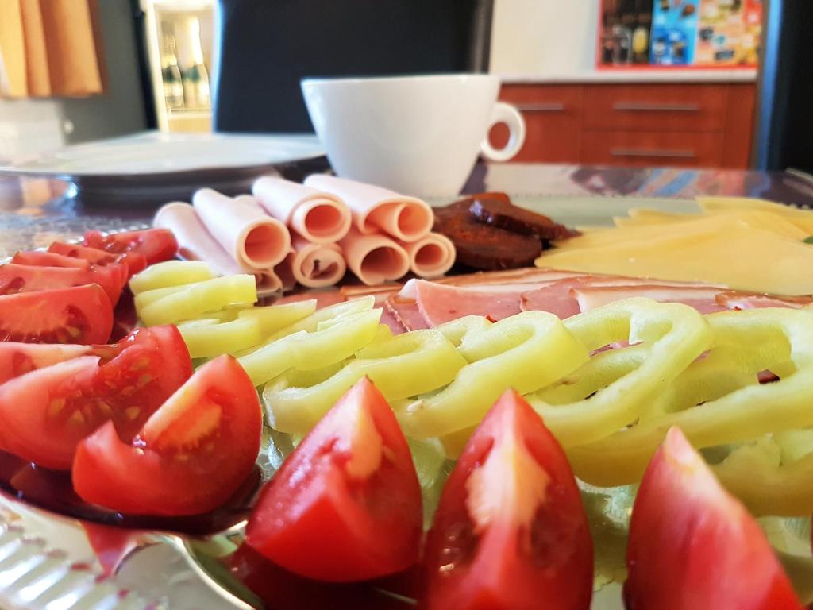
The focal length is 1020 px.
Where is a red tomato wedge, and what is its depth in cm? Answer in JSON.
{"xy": [343, 497], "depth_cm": 25.6}
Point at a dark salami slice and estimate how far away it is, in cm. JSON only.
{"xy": [515, 217], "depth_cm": 45.3}
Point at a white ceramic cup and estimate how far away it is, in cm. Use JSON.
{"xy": [410, 128], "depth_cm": 53.1}
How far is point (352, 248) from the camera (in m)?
0.437
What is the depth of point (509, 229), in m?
0.457
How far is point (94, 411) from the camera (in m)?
0.296
